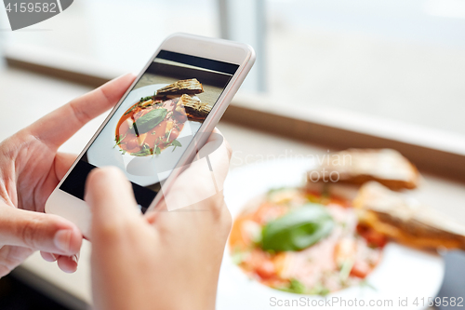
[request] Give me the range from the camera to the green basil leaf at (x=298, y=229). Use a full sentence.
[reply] The range from the camera to the green basil leaf at (x=298, y=229) is 44.1 cm.
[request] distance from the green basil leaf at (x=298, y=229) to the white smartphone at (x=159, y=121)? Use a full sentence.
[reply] The segment joining the green basil leaf at (x=298, y=229) and the white smartphone at (x=159, y=121) has a length of 16.5 cm.
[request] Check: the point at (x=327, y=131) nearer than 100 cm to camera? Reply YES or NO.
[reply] YES
